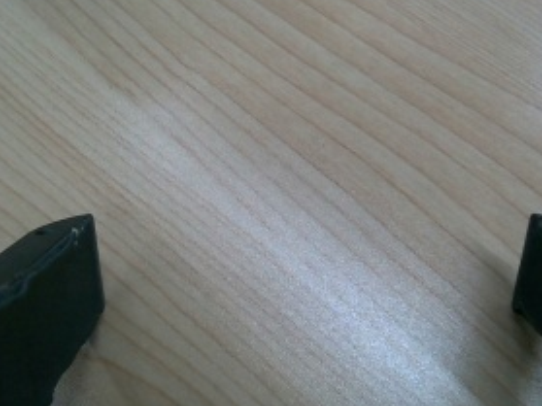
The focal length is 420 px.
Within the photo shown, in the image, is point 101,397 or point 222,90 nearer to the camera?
point 101,397

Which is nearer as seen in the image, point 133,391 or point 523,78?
point 133,391

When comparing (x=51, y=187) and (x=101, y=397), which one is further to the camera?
(x=51, y=187)

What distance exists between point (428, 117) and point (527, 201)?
3.4 centimetres

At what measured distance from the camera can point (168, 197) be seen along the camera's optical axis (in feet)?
0.36

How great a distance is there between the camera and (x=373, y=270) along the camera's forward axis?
10.0 centimetres

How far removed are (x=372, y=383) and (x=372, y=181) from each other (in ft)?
0.16

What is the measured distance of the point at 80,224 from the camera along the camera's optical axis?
0.08 m

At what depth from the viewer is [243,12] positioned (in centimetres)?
13.8

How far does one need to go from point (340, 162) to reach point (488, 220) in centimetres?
4.0

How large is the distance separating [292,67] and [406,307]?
7.7cm

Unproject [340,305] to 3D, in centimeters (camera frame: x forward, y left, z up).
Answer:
(9.7, -1.6, -2.4)

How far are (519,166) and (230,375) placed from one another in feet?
0.30

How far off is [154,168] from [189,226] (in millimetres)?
20

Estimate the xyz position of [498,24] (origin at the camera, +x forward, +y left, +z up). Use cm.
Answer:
(13.6, -7.3, 5.8)

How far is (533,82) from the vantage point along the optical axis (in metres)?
0.12

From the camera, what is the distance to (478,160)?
0.372 ft

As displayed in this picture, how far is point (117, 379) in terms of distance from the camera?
90mm

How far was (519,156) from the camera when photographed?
11.4 centimetres

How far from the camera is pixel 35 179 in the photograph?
111mm

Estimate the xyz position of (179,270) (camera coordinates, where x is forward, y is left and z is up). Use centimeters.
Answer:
(10.0, 2.2, -1.6)
